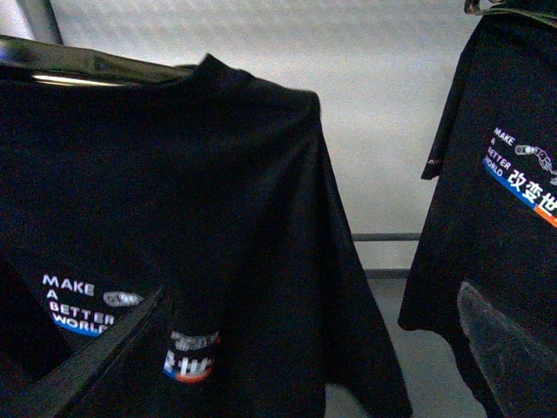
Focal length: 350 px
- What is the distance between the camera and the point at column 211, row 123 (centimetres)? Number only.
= 22.0
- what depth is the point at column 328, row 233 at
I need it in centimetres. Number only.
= 26.0
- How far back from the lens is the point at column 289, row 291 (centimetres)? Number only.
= 27.2
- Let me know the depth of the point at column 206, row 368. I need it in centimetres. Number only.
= 30.0
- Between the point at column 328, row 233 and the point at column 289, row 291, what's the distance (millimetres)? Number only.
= 56
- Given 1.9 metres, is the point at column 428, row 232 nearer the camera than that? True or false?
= True.
